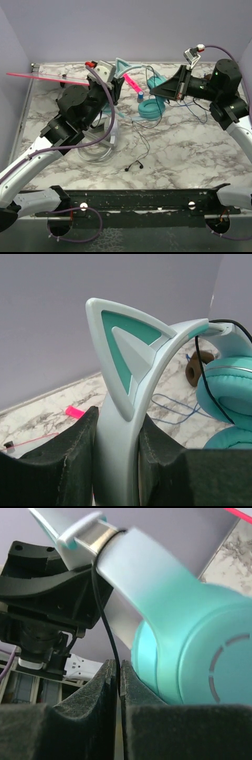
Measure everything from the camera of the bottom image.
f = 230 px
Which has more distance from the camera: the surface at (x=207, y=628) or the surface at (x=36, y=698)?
The surface at (x=36, y=698)
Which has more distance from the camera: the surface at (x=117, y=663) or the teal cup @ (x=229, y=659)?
The surface at (x=117, y=663)
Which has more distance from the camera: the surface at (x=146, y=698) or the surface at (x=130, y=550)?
The surface at (x=130, y=550)
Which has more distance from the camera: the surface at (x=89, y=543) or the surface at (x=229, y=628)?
The surface at (x=89, y=543)
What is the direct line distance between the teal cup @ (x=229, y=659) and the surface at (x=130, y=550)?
8.1 centimetres
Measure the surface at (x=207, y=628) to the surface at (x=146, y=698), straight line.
3.8 centimetres
